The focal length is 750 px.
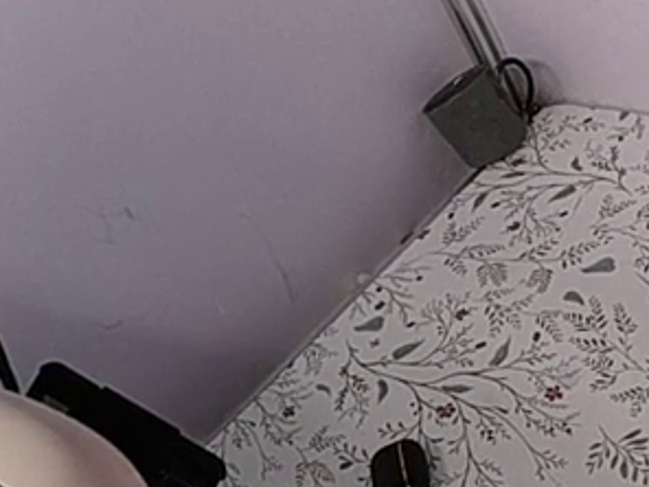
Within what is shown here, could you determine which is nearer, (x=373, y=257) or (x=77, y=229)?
(x=77, y=229)

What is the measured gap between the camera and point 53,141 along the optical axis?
639 millimetres

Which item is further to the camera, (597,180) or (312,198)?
(312,198)

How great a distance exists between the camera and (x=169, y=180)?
707 millimetres

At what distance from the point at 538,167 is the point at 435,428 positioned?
1.066 feet

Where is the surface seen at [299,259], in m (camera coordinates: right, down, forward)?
(-0.027, 0.018, 0.805)

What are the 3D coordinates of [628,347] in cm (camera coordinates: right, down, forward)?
(23.3, 7.5, 53.7)

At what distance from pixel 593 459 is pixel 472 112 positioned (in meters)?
0.42

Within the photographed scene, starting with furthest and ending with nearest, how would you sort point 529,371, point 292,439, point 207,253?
point 207,253, point 292,439, point 529,371

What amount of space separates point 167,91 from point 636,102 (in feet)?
1.57

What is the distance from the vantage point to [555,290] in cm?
62.4

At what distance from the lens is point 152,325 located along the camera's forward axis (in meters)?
0.73

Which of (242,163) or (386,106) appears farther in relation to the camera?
(386,106)

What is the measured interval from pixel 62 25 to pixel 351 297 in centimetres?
40.5

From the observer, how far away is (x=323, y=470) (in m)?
0.60

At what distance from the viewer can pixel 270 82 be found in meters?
0.74

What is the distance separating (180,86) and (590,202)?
402mm

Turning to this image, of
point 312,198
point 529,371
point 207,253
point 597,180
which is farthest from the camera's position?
point 312,198

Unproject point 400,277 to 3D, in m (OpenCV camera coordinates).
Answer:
(0.075, 0.034, 0.746)

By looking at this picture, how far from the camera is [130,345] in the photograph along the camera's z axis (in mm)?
719

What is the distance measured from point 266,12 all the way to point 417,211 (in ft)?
0.98

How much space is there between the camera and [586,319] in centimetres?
58.2

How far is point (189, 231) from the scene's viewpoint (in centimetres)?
73.0
